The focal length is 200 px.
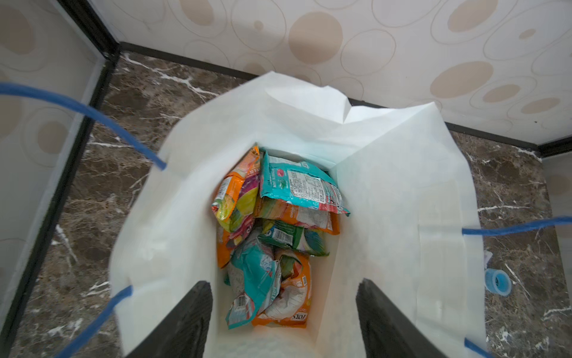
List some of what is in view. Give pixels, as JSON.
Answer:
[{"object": "tall white checkered-band paper bag", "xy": [386, 201]}]

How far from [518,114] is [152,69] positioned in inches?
34.55

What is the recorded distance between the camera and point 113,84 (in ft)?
1.314

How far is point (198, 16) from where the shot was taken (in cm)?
37.5

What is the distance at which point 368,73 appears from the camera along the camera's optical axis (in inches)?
17.74

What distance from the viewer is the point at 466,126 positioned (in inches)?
22.53

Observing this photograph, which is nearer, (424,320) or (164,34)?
(424,320)

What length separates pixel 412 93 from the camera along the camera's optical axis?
0.489 metres

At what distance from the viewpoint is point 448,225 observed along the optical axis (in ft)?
0.575

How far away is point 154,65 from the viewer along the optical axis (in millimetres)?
424

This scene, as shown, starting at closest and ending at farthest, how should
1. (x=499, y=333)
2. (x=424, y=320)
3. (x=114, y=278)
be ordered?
1. (x=114, y=278)
2. (x=424, y=320)
3. (x=499, y=333)

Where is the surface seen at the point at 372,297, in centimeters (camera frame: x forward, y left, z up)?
(8.1, -3.6, -4.5)

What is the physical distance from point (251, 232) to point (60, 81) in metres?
0.443

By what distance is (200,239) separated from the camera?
0.231m

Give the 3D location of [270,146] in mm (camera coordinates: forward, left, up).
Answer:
(330, 22, 49)

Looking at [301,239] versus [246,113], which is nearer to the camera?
[246,113]

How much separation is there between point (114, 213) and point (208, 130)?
32.5cm

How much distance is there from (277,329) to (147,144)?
39.0 cm
